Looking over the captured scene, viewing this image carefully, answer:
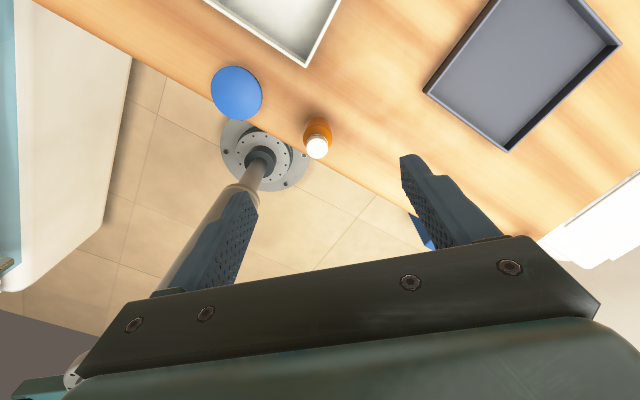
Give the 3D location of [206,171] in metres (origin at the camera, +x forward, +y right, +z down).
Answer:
(1.174, -0.525, -0.132)

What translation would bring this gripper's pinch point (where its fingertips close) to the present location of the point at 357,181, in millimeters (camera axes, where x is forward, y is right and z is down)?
(166, 45, -16)

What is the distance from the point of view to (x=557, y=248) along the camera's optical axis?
0.94m

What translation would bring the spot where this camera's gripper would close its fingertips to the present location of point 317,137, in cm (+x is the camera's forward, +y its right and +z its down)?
(7.6, -0.5, -4.9)

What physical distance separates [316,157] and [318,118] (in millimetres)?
55

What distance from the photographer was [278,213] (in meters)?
1.29

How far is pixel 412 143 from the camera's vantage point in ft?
0.95

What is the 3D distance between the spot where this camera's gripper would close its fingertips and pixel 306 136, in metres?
0.11

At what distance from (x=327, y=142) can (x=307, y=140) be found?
19 millimetres

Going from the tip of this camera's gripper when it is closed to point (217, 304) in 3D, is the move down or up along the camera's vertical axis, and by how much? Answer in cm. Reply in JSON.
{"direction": "down", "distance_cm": 3.4}

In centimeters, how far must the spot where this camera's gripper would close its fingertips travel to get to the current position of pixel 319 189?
106.6

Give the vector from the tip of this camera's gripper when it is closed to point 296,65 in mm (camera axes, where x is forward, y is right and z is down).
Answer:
(98, -26, -126)

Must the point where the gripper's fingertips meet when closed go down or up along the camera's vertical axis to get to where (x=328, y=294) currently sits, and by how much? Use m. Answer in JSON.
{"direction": "down", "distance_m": 0.029}

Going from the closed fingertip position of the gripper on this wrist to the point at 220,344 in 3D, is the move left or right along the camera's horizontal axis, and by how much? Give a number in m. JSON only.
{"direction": "left", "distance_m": 0.024}

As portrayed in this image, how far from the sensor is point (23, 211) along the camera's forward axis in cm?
78.0

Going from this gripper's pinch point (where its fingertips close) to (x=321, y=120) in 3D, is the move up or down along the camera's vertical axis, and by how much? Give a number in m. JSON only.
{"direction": "up", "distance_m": 0.075}

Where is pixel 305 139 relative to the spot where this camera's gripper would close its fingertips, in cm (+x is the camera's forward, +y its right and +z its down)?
(9.8, -1.7, -5.3)

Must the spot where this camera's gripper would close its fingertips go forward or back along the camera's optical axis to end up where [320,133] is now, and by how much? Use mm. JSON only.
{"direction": "forward", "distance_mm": 91}

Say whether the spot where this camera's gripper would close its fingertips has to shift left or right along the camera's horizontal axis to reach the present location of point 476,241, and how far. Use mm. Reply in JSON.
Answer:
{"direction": "right", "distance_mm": 45}
